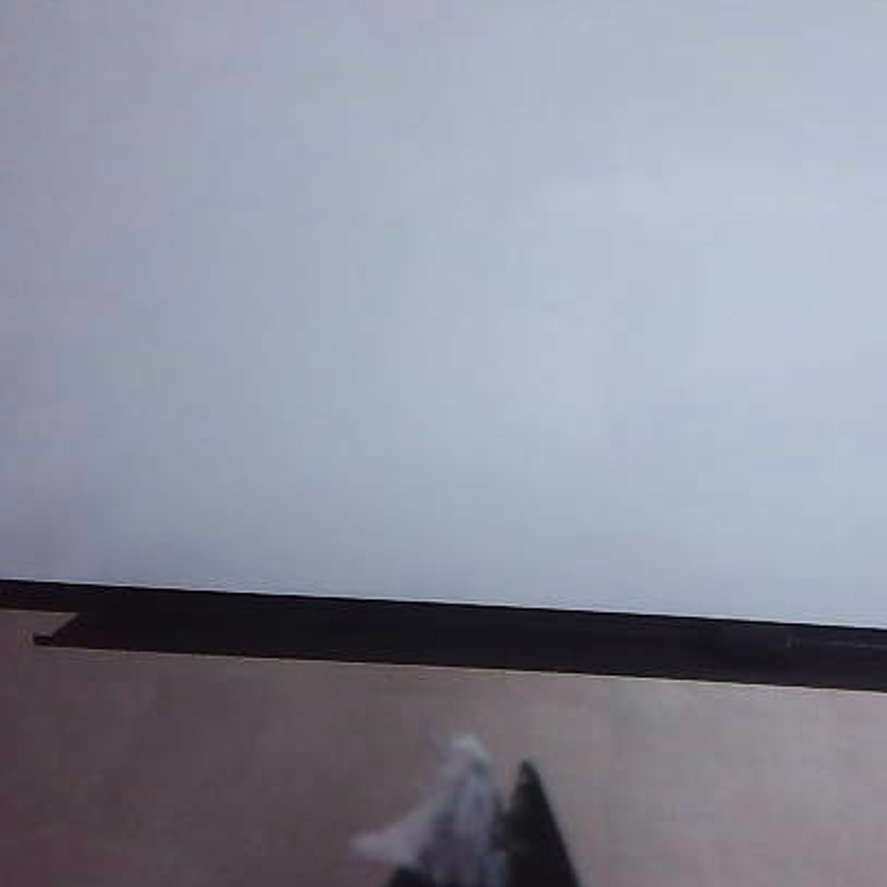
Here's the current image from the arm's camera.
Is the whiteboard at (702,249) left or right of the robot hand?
Right
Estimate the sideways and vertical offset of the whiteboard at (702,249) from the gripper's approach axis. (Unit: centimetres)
4.8 centimetres right, 5.1 centimetres down
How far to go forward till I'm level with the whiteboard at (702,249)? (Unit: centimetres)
29.4 centimetres
